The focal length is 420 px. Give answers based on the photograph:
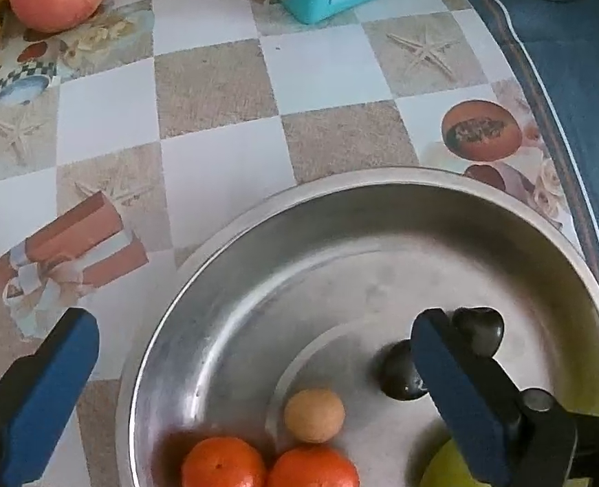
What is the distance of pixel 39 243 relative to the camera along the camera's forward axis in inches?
8.02

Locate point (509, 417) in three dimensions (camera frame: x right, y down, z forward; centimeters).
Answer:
(4.2, 3.5, 7.1)

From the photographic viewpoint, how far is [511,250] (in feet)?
0.618

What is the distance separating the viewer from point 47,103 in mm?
224

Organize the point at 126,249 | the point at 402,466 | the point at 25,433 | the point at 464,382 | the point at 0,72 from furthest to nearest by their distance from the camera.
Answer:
the point at 0,72
the point at 126,249
the point at 402,466
the point at 464,382
the point at 25,433

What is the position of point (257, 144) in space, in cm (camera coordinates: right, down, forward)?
(-2.2, -5.2, 21.8)

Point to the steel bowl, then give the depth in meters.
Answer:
(585, 281), 0.169 meters

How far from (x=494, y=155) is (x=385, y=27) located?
0.106m

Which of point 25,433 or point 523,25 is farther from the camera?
point 523,25

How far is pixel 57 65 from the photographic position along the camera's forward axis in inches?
9.12

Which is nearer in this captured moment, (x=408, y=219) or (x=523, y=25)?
(x=408, y=219)

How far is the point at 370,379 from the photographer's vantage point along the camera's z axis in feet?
0.630

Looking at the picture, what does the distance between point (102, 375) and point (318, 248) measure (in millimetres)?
125

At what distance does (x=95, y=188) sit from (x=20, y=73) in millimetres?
122

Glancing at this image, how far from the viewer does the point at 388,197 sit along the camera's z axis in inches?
7.29

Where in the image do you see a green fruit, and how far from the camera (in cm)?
[450,482], 15.3 cm

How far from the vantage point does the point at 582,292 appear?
6.71 inches

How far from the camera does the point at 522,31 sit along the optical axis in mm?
243

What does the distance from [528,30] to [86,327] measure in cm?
31.6
